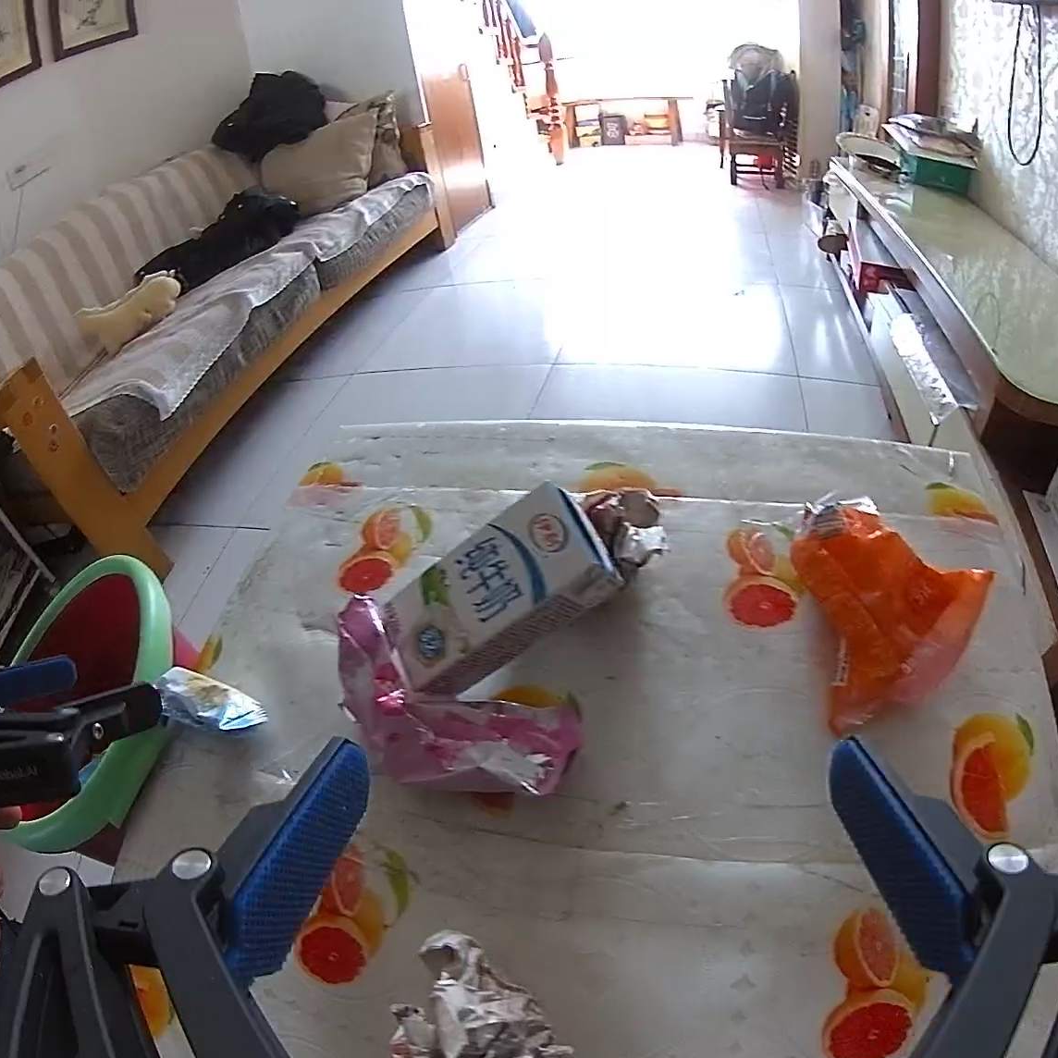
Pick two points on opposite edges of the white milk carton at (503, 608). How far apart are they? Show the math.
Physical size ~ 5.9 cm
Opposite edges: (461, 541), (528, 647)
Apparent size = sqrt((528 - 461)**2 + (647 - 541)**2) = 125 px
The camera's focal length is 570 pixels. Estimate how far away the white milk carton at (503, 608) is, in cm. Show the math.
Depth = focal length * physical size / apparent size = 570 * 5.9 / 125 = 26.9 cm
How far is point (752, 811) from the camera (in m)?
0.239
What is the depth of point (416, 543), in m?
0.364
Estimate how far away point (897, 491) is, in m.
0.355
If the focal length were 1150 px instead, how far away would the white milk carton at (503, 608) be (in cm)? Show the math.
Depth = focal length * physical size / apparent size = 1150 * 5.9 / 125 = 54.3 cm
